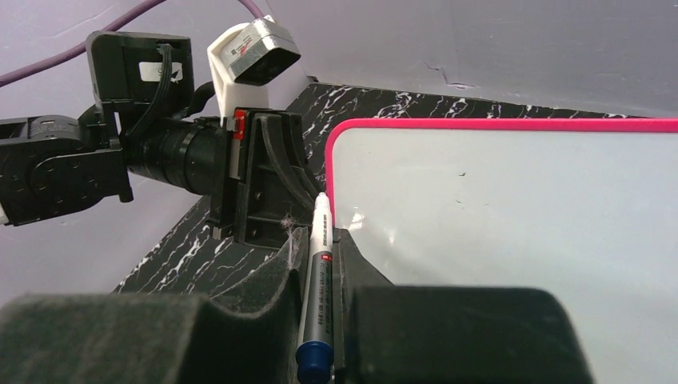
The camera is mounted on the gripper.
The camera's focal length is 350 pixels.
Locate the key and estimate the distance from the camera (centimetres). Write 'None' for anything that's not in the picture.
None
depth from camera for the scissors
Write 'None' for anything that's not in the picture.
None
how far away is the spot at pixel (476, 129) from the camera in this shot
approximately 17.4cm
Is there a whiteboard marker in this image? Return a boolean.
true
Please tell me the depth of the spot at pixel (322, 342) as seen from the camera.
approximately 9.0cm
